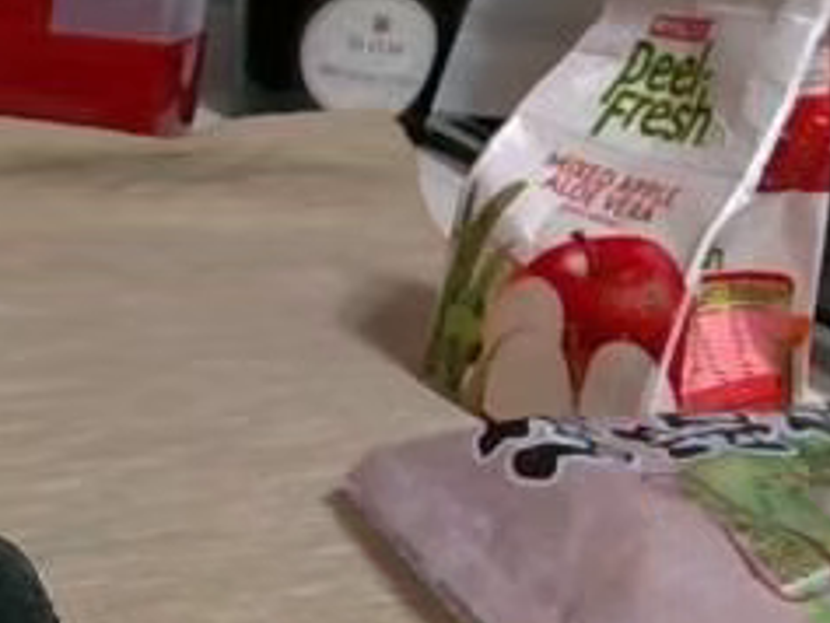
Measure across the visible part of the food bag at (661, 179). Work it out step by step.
Physical size ≈ 7.6 cm
Endpoints: (481, 160), (826, 198)
Size in pixels = sqrt((826 - 481)^2 + (198 - 160)^2) = 347 px
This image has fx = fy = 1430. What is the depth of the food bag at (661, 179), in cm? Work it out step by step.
Distance from the camera = focal length * physical size / size in pixels = 1430 * 7.6 / 347 = 31.3 cm
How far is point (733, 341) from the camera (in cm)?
31.0
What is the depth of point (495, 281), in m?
0.320
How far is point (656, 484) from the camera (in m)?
0.239
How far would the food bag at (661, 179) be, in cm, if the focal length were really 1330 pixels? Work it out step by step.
Distance from the camera = focal length * physical size / size in pixels = 1330 * 7.6 / 347 = 29.1 cm
